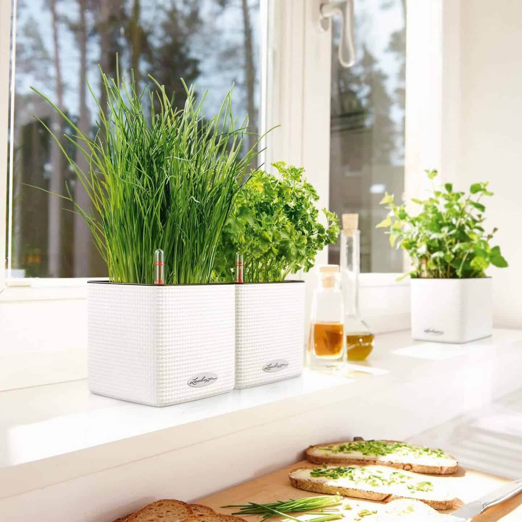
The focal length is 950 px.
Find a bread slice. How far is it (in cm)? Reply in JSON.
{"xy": [372, 484], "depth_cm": 99.9}
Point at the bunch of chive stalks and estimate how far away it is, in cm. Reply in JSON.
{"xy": [156, 178], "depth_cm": 97.2}
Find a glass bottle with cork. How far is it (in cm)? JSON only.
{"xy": [352, 292], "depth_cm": 135.5}
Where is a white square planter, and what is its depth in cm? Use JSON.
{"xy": [160, 341], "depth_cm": 94.4}
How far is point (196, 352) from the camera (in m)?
0.98
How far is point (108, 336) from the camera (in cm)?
98.5
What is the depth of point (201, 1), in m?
1.30
